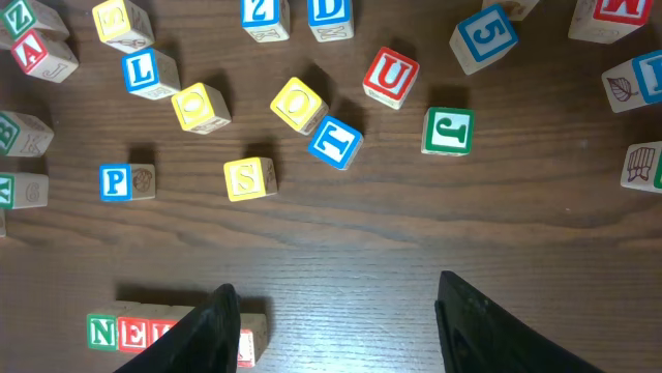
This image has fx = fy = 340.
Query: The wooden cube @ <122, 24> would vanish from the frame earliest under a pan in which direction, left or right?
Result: Right.
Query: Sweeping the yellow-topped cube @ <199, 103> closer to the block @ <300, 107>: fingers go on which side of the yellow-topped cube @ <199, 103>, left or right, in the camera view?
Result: Left.
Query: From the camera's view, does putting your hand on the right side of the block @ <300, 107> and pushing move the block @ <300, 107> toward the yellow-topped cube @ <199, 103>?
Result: Yes.
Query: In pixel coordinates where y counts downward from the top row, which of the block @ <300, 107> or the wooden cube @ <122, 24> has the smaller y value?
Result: The wooden cube.
